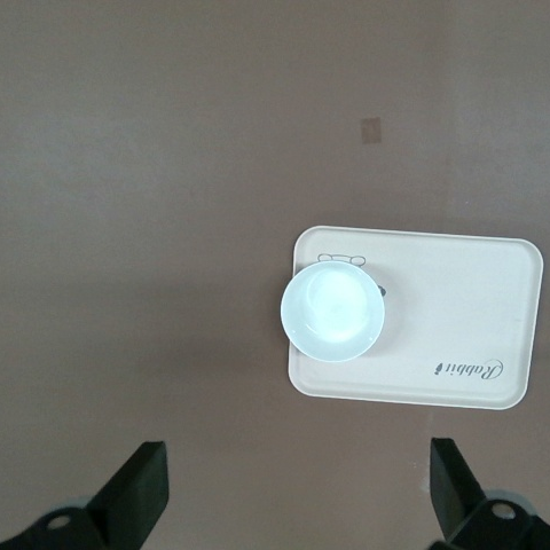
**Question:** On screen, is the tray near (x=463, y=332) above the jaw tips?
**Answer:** yes

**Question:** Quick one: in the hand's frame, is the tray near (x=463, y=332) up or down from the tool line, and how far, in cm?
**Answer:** 4.0cm down

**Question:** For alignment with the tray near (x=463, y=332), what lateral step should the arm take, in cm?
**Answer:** 18.0cm right

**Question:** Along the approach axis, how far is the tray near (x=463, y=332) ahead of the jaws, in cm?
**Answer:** 39.7cm

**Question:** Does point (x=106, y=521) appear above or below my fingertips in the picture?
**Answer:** below

